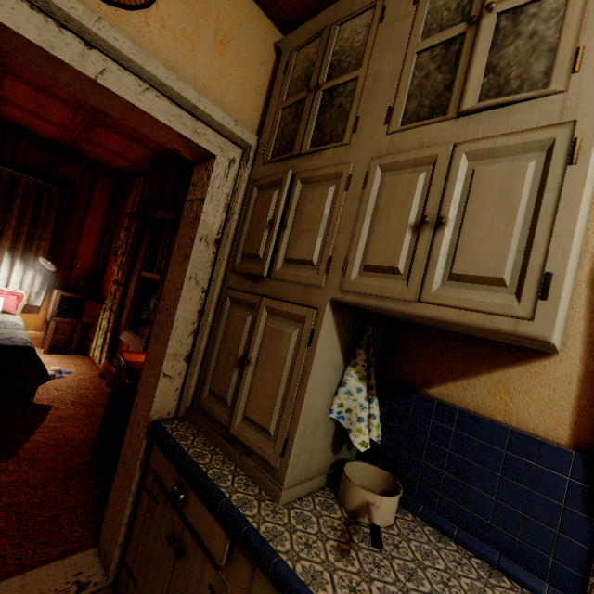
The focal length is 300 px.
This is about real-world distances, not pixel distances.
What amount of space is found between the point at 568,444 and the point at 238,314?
4.19ft

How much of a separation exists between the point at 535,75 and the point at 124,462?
2.18 meters

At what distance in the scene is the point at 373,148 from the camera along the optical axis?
1.05 meters

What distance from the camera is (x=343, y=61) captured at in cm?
125

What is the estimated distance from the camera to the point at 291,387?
3.57 feet

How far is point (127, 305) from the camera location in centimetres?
372

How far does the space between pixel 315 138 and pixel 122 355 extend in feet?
6.61

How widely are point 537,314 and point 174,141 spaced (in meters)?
1.57

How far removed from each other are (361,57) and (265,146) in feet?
1.82

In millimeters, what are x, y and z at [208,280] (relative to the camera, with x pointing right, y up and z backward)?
(-457, 84, -1532)

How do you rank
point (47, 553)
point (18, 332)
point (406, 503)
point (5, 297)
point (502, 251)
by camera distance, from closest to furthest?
point (502, 251), point (406, 503), point (47, 553), point (18, 332), point (5, 297)

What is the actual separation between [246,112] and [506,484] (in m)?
1.95

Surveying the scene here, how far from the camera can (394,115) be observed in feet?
3.34

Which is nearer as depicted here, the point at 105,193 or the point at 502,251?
the point at 502,251

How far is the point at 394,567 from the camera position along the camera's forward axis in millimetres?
875

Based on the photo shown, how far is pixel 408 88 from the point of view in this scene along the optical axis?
1013 millimetres

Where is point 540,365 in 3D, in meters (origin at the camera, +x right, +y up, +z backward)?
(0.84, -0.24, -1.03)

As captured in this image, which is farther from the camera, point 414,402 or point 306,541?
point 414,402

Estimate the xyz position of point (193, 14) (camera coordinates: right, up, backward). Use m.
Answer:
(-0.45, 1.23, -1.29)

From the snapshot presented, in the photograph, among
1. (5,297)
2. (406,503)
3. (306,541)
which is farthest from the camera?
(5,297)

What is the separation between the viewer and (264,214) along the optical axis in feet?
4.44

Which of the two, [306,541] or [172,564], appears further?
[172,564]

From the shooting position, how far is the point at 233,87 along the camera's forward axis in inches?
58.0
